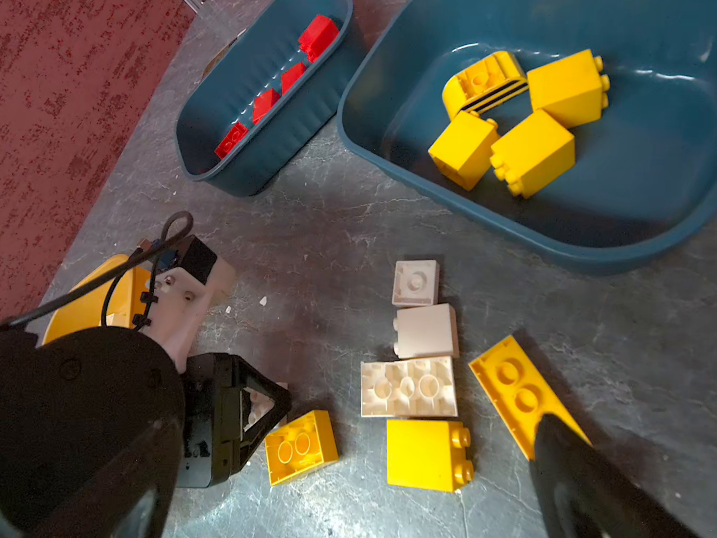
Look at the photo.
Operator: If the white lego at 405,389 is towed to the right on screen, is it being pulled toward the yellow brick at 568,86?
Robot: yes
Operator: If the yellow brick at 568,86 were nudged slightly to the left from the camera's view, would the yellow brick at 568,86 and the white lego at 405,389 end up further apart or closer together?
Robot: closer together
